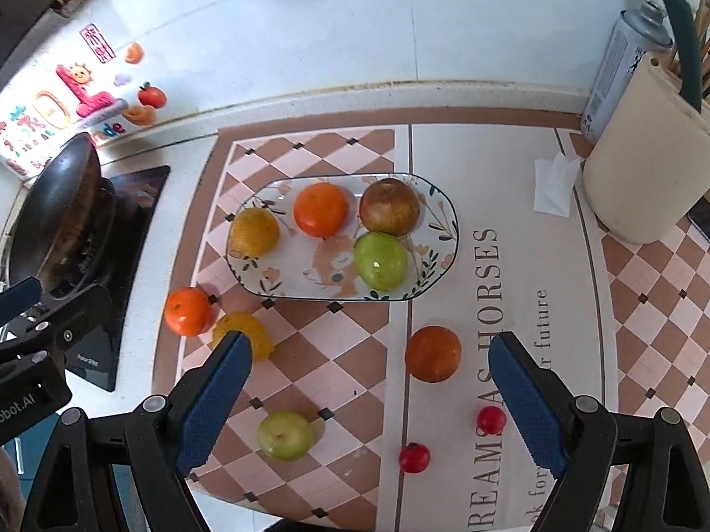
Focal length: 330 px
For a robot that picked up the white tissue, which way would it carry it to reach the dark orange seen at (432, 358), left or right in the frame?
left
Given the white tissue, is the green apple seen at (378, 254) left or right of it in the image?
left
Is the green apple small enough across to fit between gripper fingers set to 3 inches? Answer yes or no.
yes
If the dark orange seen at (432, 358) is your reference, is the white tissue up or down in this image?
up
